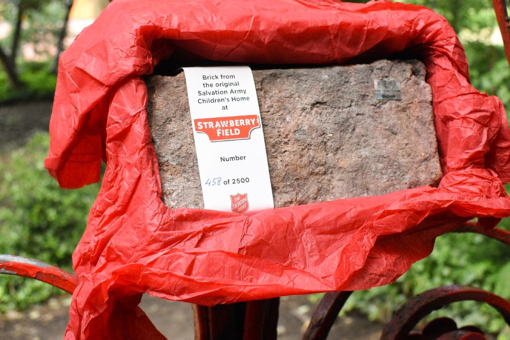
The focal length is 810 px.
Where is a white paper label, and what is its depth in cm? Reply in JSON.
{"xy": [229, 139], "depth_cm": 60.7}
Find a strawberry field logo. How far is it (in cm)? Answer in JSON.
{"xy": [227, 127], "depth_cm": 60.9}
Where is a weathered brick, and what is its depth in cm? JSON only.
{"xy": [312, 134], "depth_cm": 64.2}
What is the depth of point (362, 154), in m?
0.651
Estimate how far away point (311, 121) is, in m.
0.644
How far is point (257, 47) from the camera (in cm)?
63.0
